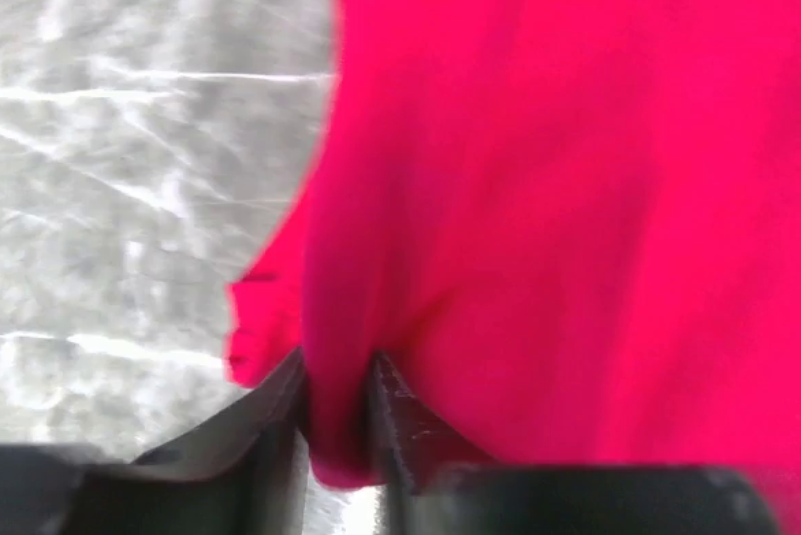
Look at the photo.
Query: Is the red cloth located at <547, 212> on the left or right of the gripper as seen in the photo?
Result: Right
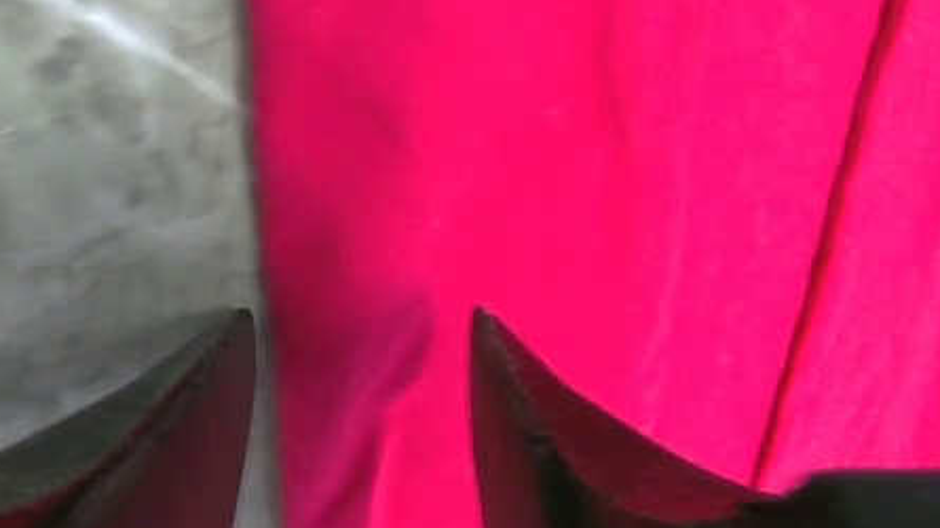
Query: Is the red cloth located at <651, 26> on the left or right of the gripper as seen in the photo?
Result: Right
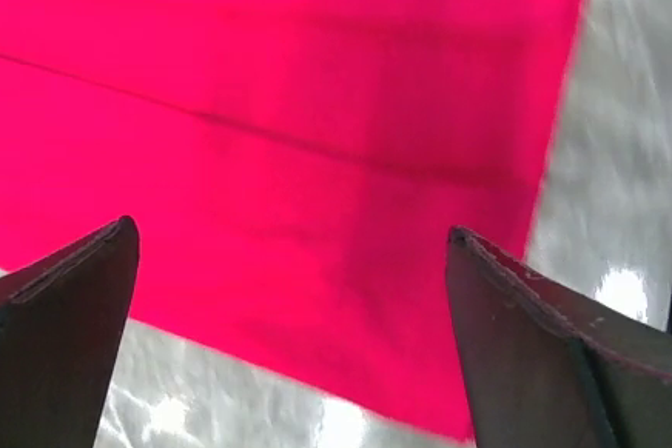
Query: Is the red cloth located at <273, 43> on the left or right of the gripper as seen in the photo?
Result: Left
